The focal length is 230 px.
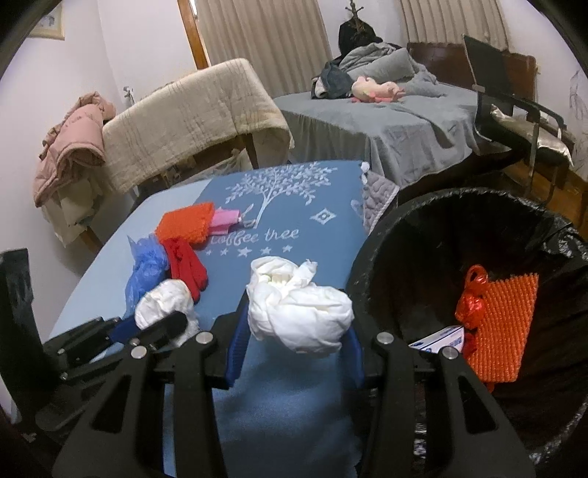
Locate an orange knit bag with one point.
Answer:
[500, 324]

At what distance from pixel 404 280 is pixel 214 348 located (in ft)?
0.734

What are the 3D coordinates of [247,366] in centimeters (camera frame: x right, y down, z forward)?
(-4.0, 10.7, 16.9)

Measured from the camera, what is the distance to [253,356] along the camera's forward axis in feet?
0.577

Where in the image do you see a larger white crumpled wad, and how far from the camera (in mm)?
(298, 316), 87 mm

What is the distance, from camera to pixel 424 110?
800 millimetres

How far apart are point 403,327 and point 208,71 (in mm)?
822

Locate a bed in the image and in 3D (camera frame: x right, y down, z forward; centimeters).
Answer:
[397,121], at (40.2, -46.7, 72.9)

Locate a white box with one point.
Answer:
(441, 338)

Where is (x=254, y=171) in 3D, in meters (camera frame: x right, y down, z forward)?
(-0.084, -0.146, 0.454)

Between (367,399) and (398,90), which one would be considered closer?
(367,399)

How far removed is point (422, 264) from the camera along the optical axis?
0.247 metres

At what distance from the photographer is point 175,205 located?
1.464 feet

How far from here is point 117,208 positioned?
55.98 inches

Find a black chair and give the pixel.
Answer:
[492,70]

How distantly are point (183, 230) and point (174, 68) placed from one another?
2.647m

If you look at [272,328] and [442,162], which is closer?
[272,328]

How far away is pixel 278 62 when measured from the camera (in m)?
2.023

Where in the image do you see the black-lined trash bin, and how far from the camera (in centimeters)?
(371, 257), 20.2 centimeters

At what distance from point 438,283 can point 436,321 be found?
0.177 ft

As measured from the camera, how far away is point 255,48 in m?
1.829

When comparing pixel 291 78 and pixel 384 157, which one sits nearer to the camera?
pixel 384 157

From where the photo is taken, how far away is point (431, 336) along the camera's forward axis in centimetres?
23.9
